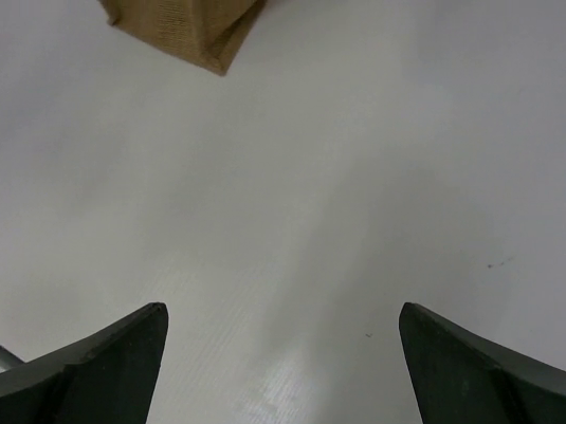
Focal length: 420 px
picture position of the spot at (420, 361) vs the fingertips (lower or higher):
lower
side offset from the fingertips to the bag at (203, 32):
7.4 cm left
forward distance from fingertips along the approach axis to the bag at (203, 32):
32.4 cm
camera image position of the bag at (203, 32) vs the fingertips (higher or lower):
higher
